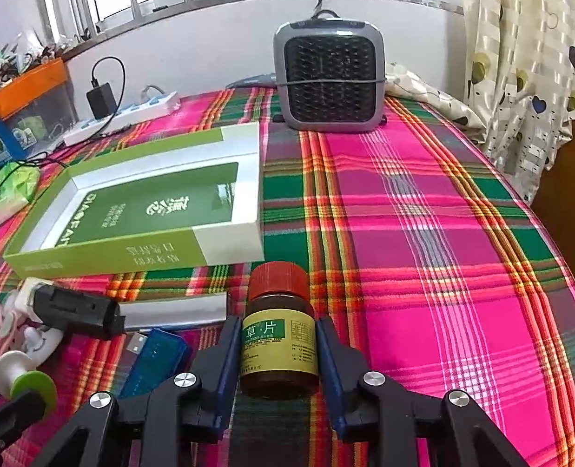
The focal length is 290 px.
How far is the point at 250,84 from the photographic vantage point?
1.606ft

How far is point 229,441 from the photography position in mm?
104

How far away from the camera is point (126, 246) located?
0.162m

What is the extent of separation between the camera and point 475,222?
0.193 metres

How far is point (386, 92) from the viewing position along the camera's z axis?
412mm

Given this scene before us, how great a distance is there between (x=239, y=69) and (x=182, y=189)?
49.5cm

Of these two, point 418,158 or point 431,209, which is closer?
point 431,209

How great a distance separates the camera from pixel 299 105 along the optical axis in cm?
28.7

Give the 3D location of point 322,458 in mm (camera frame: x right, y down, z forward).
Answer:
(17, 98, 96)

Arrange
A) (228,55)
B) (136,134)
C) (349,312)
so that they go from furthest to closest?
(228,55) > (136,134) > (349,312)

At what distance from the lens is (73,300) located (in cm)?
13.5

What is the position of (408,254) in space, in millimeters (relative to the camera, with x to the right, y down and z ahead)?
(80, 13, 175)

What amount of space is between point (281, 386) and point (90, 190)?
1.026 ft

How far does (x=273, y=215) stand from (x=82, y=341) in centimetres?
16.5

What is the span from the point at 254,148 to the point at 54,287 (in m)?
0.218

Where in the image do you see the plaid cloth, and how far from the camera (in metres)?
[417, 267], 0.168 metres

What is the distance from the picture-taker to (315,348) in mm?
102

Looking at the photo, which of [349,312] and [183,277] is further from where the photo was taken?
[183,277]
